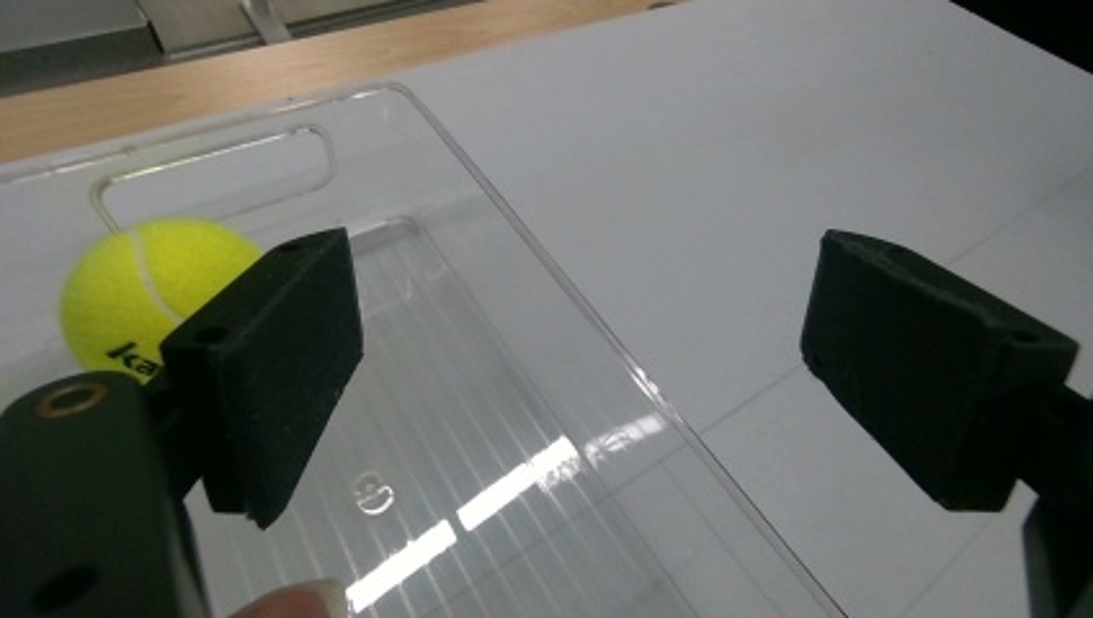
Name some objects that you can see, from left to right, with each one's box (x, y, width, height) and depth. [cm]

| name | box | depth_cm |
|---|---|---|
| clear plastic tray | [0, 85, 840, 533] | 21.8 |
| yellow tennis ball | [59, 219, 201, 162] | 16.9 |

